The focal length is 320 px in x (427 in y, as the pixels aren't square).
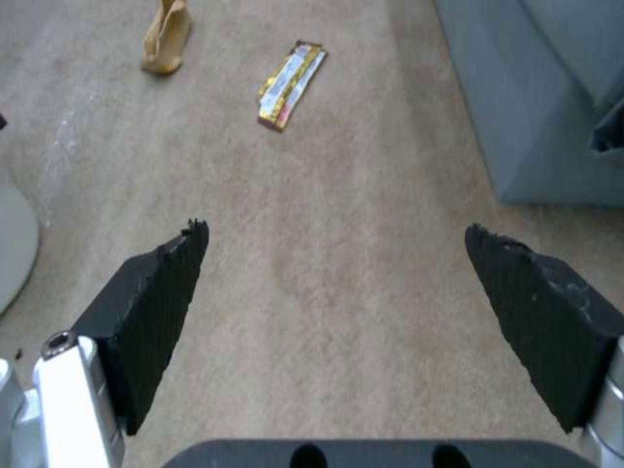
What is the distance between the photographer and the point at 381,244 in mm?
462

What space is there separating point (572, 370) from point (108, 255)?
518mm

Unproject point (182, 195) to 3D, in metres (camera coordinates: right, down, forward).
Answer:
(-0.207, -0.049, 0.498)

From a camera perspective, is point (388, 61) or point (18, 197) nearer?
point (18, 197)

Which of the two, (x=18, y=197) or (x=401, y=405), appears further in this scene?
(x=18, y=197)

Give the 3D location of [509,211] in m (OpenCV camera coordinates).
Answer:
(0.303, -0.029, 0.488)

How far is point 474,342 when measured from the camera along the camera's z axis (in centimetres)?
40.1

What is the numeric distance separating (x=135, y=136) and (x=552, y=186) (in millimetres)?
673

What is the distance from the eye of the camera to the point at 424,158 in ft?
1.756

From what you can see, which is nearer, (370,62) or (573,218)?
(573,218)

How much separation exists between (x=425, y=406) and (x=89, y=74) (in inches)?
29.39

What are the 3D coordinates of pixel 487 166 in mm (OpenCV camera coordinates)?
(288, -86, 522)

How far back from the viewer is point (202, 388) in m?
0.375

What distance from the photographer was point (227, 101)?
0.596m

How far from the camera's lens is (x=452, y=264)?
44.9 centimetres

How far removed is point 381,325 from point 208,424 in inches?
8.87

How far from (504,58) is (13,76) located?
0.890 m

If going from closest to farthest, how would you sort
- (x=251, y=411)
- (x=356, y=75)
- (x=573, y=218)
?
1. (x=251, y=411)
2. (x=573, y=218)
3. (x=356, y=75)

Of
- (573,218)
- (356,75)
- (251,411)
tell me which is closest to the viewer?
(251,411)

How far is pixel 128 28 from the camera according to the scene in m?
0.699

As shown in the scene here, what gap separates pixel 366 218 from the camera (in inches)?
18.93

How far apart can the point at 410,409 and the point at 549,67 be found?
34.5 centimetres

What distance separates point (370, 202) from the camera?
0.494m
